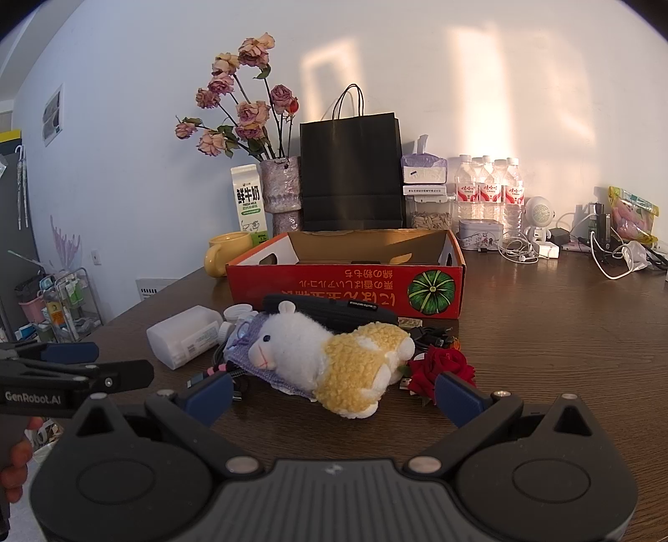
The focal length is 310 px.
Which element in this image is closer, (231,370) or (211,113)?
(231,370)

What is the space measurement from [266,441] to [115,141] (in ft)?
4.952

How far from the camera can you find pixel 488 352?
30.4 cm

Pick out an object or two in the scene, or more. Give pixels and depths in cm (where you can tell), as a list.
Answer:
- red fabric rose [443, 367]
- black case [334, 311]: 31.8 cm
- open red cardboard box [347, 288]: 39.5 cm
- translucent plastic bottle [184, 334]: 32.6 cm

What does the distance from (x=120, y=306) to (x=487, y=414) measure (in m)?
1.824

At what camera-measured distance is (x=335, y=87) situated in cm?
72.3

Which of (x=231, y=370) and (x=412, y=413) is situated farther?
(x=231, y=370)

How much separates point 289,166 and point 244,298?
457 millimetres

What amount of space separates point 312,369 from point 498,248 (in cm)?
59.5

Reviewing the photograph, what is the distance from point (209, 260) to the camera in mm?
570

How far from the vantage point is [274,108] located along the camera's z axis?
632 millimetres

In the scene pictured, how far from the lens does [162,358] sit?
0.324 metres

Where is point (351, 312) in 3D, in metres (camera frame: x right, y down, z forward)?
(0.017, 0.012, 0.317)

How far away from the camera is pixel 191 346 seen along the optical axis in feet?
1.070

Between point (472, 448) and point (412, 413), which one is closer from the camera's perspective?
point (472, 448)

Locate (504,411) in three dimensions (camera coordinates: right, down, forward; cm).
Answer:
(4.8, 3.1, 7.5)

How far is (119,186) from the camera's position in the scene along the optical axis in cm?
110.9

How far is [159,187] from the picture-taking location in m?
1.041
